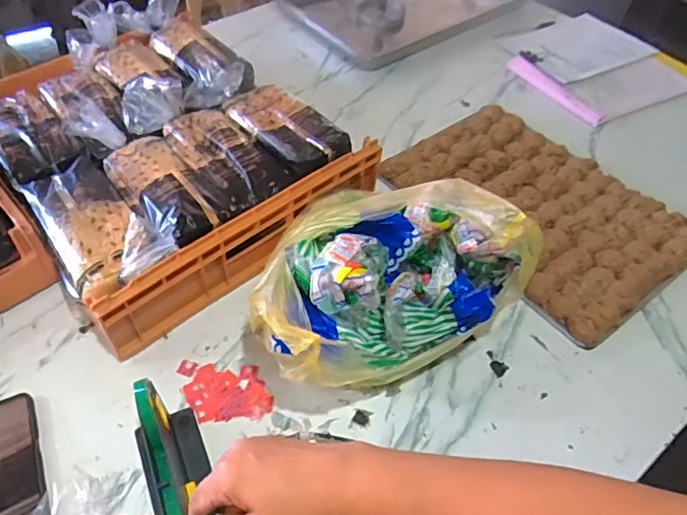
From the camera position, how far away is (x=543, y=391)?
26.97 inches

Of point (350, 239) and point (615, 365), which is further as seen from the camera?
point (615, 365)

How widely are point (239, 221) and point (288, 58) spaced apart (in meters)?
0.627

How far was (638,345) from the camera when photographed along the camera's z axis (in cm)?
73.9

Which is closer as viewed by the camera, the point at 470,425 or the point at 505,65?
the point at 470,425

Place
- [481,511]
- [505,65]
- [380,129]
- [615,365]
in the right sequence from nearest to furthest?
[481,511]
[615,365]
[380,129]
[505,65]

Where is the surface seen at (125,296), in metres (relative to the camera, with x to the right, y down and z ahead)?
(-0.261, 0.047, 0.592)

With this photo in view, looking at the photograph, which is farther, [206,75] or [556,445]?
[206,75]

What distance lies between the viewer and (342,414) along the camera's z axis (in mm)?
639

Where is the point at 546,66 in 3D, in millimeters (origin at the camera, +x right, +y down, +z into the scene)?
(420, -399, 1112)

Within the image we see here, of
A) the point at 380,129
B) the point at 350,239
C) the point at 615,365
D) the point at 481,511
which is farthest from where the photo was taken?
the point at 380,129

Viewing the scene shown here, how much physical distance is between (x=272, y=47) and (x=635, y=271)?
84.8 centimetres

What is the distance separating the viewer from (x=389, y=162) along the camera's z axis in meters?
0.889

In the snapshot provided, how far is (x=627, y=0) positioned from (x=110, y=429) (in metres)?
2.256

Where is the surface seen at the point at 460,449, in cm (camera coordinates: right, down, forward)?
(13.9, 23.1, 62.9)

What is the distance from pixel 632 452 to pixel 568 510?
1.311 ft

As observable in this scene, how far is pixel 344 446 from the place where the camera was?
36.9 centimetres

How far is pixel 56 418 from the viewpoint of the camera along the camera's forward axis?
0.611 metres

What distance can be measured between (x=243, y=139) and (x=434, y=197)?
0.328 metres

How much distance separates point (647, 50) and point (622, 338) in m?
0.756

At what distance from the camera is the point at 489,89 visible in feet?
3.587

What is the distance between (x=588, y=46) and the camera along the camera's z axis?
1.172m

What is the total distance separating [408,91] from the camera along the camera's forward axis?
1055 millimetres
